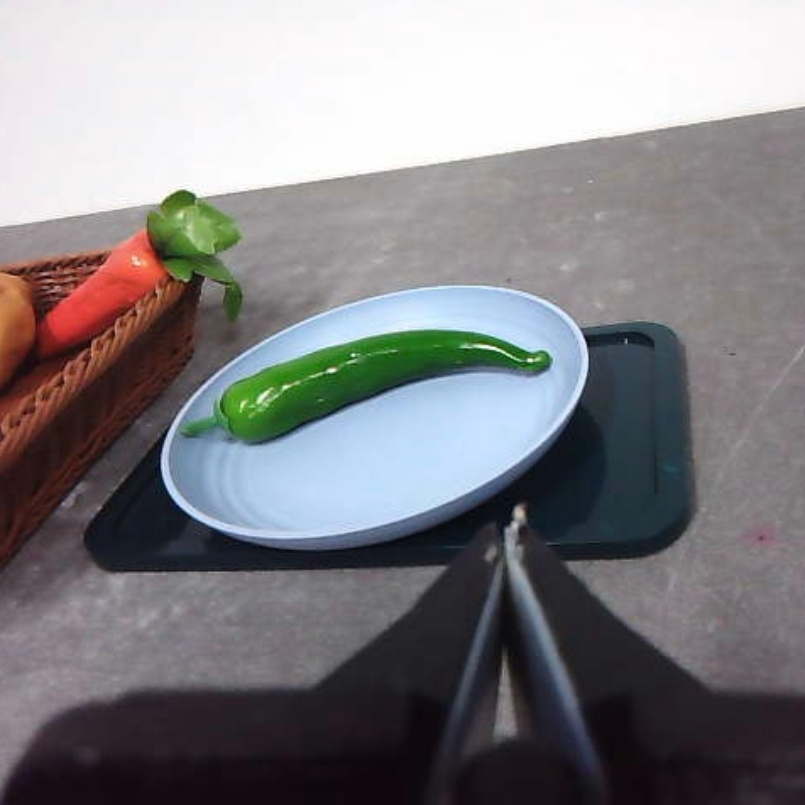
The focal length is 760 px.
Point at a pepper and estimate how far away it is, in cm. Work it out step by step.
Position in the image: (355, 374)
Opposite edges: (190, 421), (504, 341)
Span in the image = √((504 − 190)² + (421 − 341)²) = 324 px
Real span ≈ 15.8 cm
Distance = focal length × real span / span in the image = 760 × 15.8 / 324 = 37.1 cm
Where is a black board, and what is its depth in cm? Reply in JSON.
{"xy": [638, 450], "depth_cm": 32.6}
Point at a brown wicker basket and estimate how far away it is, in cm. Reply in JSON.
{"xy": [38, 433], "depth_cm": 33.3}
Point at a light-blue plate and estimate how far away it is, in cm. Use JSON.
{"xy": [408, 474], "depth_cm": 33.8}
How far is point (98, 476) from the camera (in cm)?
39.6
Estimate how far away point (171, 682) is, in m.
0.274
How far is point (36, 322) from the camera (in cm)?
48.6
